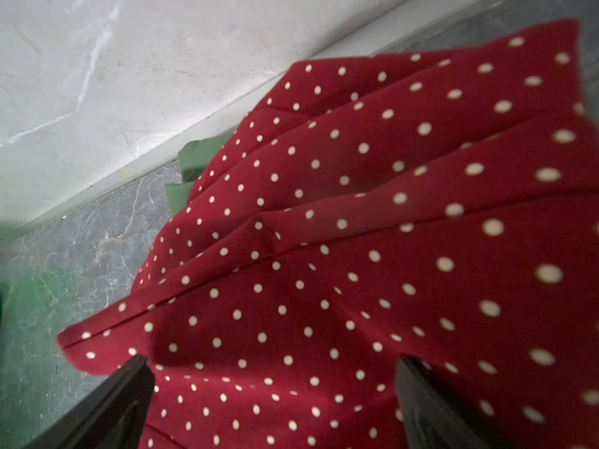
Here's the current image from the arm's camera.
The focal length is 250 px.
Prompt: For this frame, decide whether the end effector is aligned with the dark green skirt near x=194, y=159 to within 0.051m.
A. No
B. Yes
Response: A.

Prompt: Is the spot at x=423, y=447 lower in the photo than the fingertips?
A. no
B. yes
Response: B.

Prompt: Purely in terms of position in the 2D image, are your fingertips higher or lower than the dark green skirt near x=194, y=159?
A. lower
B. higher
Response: A.

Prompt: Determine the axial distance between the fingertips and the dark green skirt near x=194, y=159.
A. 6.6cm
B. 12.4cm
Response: B.

